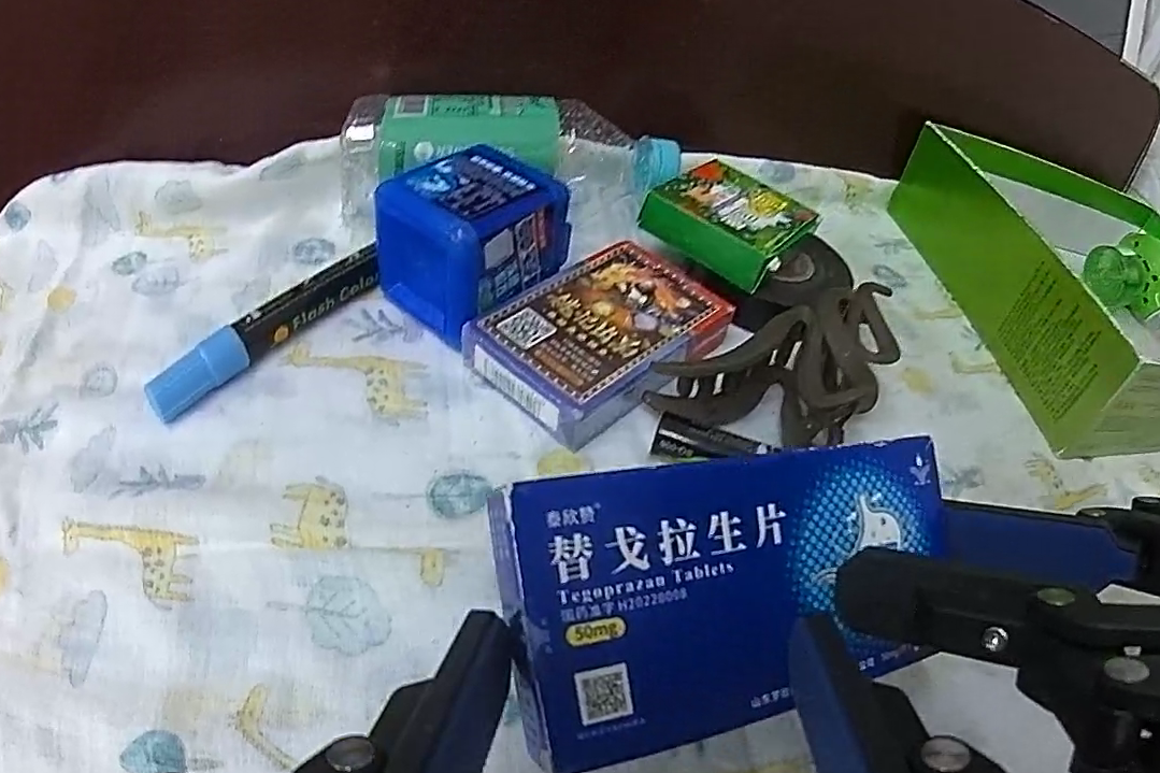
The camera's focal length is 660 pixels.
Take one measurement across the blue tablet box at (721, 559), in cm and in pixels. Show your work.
Physical span ≈ 5.3 cm
Endpoints: (708, 461), (744, 725)
Span in pixels = √((744 − 708)² + (725 − 461)²) = 266 px
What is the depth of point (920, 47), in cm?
29.7
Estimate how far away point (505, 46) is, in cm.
25.1
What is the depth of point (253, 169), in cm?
23.2
